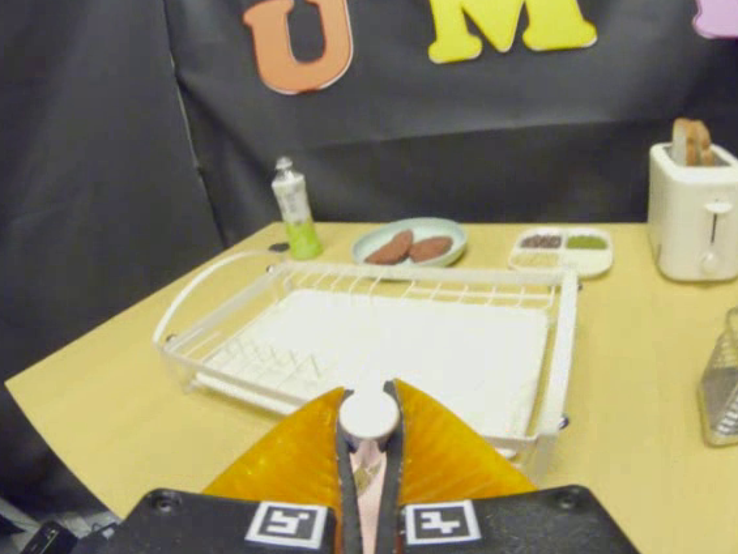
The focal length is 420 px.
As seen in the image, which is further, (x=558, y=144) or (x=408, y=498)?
(x=558, y=144)

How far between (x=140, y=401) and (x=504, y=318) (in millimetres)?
427

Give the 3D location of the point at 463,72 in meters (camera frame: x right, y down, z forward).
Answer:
(0.184, -0.446, 0.706)

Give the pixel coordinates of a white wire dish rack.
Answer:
(379, 336)

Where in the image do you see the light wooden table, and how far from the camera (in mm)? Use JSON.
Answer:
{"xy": [632, 474], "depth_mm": 228}

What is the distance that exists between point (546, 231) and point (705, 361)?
431mm

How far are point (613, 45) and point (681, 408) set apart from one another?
27.68 inches

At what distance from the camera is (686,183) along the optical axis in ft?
1.272

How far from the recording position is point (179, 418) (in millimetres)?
369

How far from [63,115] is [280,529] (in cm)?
98.9

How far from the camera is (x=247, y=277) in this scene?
2.396 ft

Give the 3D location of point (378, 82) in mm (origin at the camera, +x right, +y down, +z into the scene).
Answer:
(19, -455, 781)

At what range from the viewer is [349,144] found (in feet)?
2.884

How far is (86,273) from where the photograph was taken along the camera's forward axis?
799 mm

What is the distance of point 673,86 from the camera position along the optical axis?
0.547 metres

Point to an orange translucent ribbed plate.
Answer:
(293, 461)

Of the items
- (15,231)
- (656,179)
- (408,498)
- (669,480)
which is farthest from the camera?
(15,231)

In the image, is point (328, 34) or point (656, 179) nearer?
point (656, 179)

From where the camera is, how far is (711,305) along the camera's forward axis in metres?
0.392

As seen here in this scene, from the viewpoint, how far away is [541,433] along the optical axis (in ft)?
0.708
